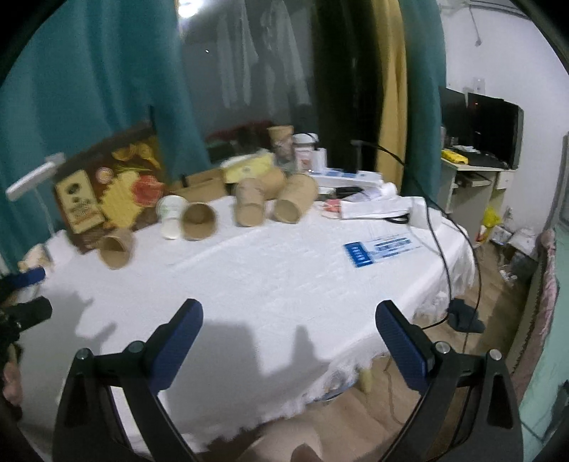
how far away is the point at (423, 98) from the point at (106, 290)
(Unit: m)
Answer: 1.148 m
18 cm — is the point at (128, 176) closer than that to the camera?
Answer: nope
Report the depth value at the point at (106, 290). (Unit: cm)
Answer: 29.2 cm
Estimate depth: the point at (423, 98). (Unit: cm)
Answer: 61.9 cm
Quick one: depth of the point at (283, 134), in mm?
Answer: 569 mm
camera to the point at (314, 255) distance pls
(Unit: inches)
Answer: 12.6 in
